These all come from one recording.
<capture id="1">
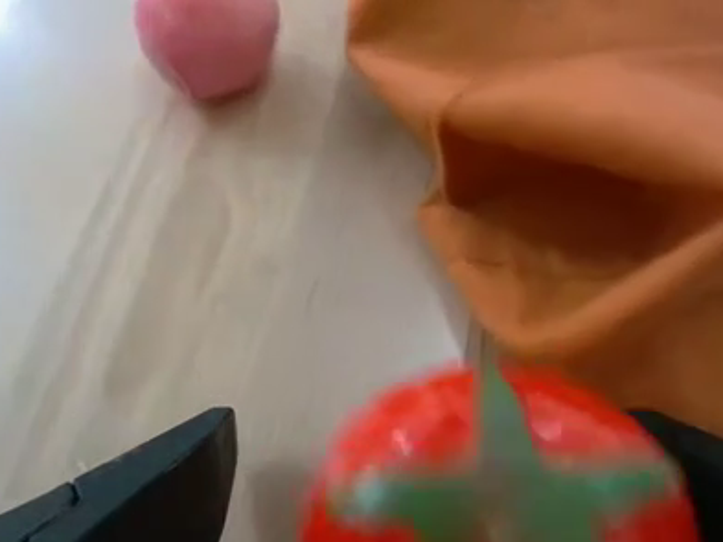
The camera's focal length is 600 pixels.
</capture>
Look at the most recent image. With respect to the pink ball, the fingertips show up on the right side of the frame.
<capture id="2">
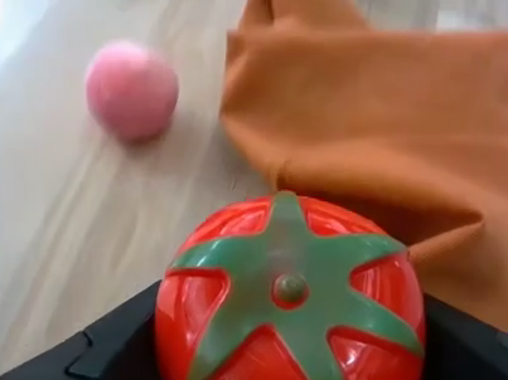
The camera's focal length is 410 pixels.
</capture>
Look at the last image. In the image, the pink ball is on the left.
